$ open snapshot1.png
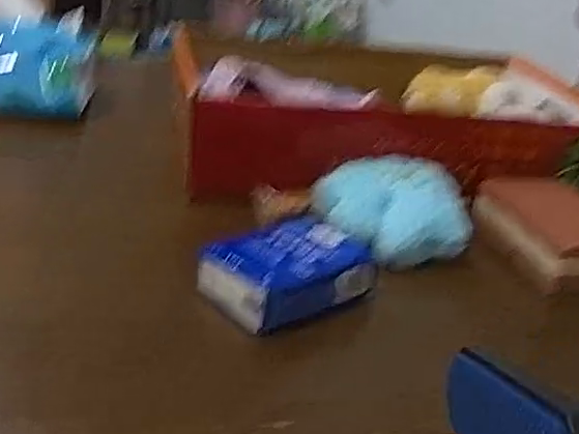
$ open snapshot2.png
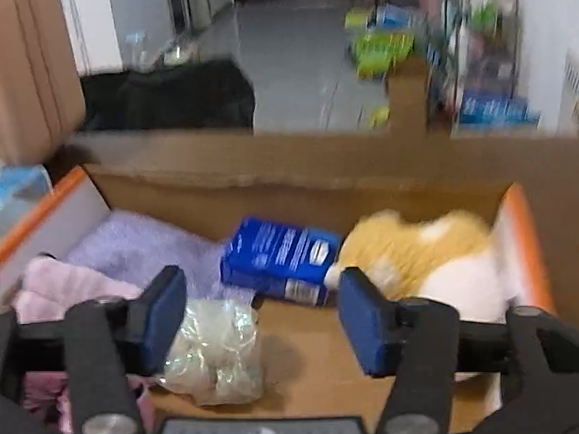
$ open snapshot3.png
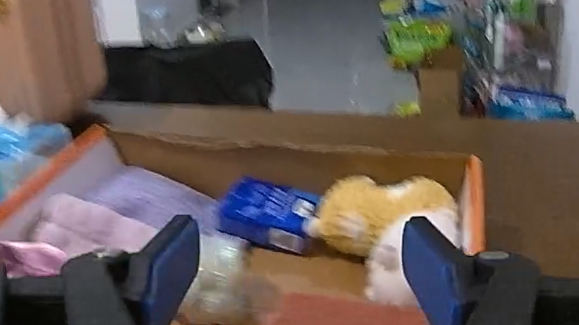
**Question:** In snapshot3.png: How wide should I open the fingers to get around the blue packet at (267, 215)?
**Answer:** Looks like 7.3 cm.

